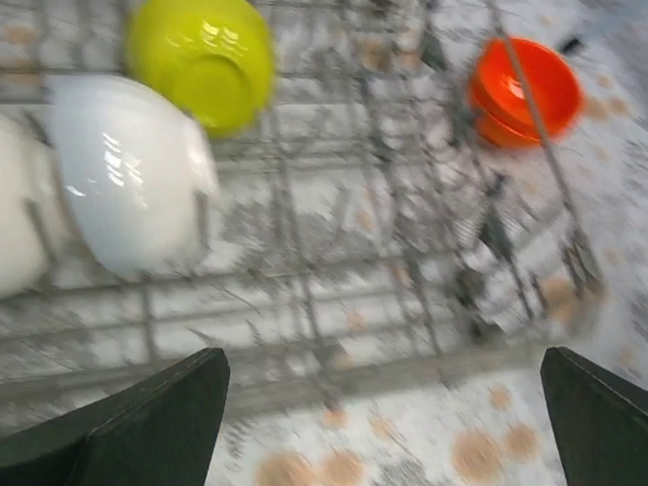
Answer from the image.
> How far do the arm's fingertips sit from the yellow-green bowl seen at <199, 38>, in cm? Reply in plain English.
Straight-line range from the fingertips to the yellow-green bowl seen at <199, 38>: 31 centimetres.
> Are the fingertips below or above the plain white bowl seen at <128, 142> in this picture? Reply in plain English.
The fingertips appear below the plain white bowl seen at <128, 142> in the picture.
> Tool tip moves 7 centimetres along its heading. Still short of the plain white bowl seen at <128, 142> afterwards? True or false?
true
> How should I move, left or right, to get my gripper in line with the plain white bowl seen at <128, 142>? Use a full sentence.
In the photo, the plain white bowl seen at <128, 142> is found to the left of the gripper.
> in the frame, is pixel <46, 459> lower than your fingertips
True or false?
True.
